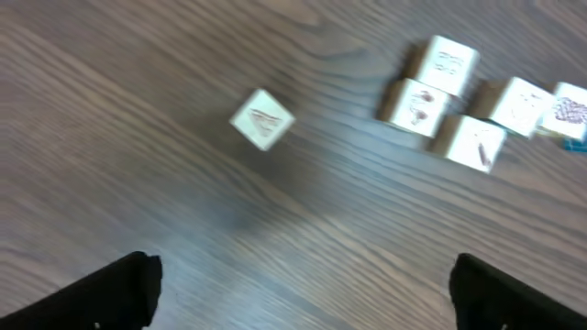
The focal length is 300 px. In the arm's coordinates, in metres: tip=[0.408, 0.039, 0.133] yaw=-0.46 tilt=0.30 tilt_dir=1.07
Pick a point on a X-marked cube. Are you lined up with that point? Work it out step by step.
X-marked cube: pixel (416, 108)
Where the gripper would land: (291, 181)
Offset right in the picture ~ 0.081 m
Offset up in the picture ~ 0.055 m
Picture right, in the arm's axes = (cos(yaw), sin(yaw)) = (cos(-0.46), sin(-0.46)) = (0.896, -0.444)
Picture up, in the arm's axes = (-sin(yaw), cos(yaw)) = (0.444, 0.896)
Move = offset right * picture right + offset up * picture up = 0.081 * (0.896, -0.444) + 0.055 * (0.444, 0.896) = (0.097, 0.013) m
New position = tip + move = (0.408, 0.039) + (0.097, 0.013) = (0.505, 0.052) m
Length of the move = sqrt(0.097**2 + 0.013**2) = 0.098 m
Lined up (within 0.02 m)? 0.098 >= 0.02, so no
